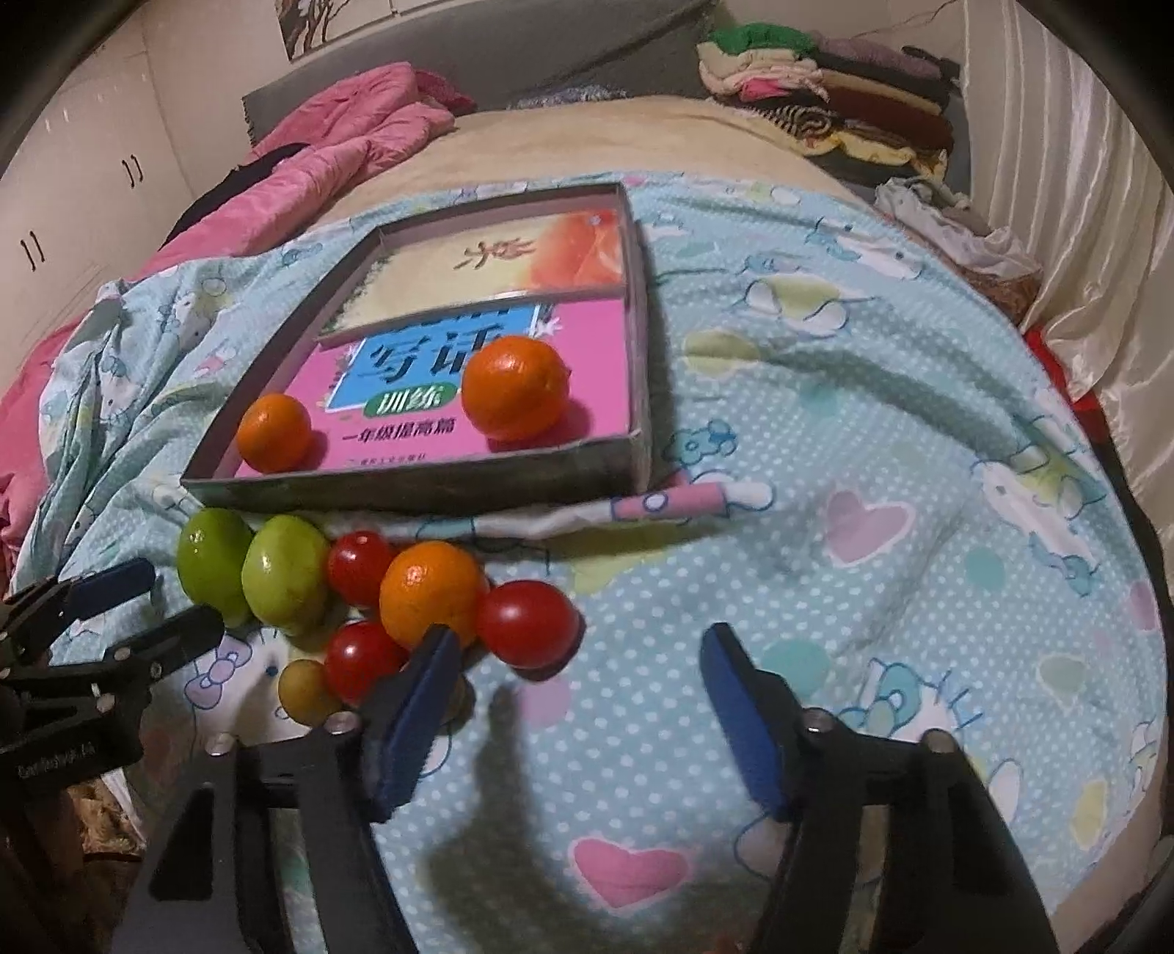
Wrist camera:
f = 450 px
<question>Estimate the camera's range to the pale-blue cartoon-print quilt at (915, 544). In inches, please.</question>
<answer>About 5.0 inches</answer>
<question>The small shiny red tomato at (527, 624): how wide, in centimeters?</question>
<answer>About 3.2 centimeters</answer>
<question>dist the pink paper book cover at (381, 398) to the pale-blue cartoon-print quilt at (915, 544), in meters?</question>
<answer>About 0.245 meters</answer>
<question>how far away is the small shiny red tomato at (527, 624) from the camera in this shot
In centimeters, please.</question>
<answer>About 12.7 centimeters</answer>
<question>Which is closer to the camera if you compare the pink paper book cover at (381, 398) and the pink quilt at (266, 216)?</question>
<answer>The pink paper book cover</answer>
